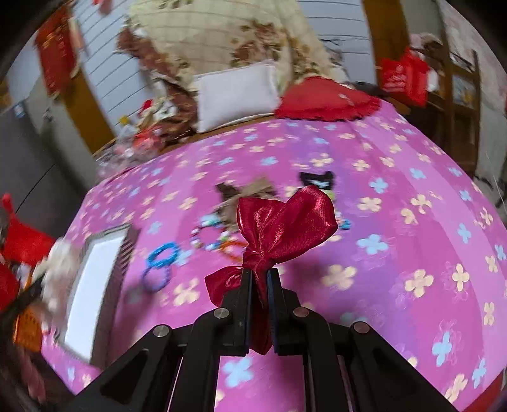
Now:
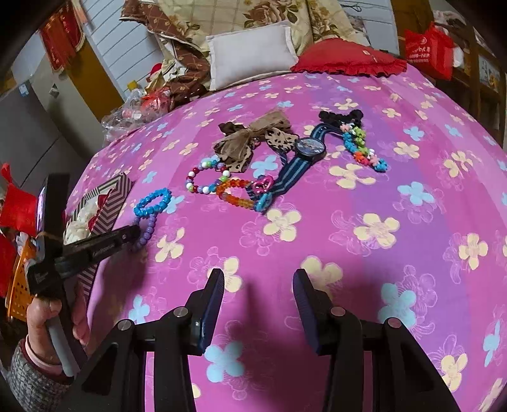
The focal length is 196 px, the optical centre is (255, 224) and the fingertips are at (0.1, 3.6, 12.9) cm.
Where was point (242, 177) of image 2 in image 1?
[239, 237]
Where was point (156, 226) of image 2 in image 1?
[169, 276]
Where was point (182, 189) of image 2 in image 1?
[188, 245]
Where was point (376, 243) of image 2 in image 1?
[337, 286]
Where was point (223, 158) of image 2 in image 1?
[222, 219]
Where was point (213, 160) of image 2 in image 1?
[213, 219]
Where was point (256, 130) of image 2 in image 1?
[248, 195]
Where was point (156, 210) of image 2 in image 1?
[167, 262]
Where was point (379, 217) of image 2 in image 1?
[341, 266]
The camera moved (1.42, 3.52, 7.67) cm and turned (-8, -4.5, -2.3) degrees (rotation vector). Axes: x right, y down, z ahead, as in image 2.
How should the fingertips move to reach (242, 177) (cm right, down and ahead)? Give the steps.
In image 1: (239, 237)
Lens distortion: too large to triangulate
Depth ~ 24.2 cm
Right of the camera ~ -1.6 cm
Down from the camera ~ -6.1 cm
From the fingertips = (right, down, depth) - fingertips = (-1.6, -6.1, 24.2) - (0.1, 3.6, 12.9) = (-1.7, -9.7, 11.3) cm
If I closed now, would that point be between the fingertips? no
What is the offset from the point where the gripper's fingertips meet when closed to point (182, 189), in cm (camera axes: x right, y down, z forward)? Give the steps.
In image 1: (188, 245)
Lens distortion: too large to triangulate
Depth ~ 26.9 cm
Right of the camera ~ -10.6 cm
Down from the camera ~ -5.1 cm
From the fingertips = (right, down, depth) - fingertips = (-10.6, -5.1, 26.9) - (0.1, 3.6, 12.9) = (-10.7, -8.7, 14.0) cm
If I closed now, would that point be between the fingertips? no
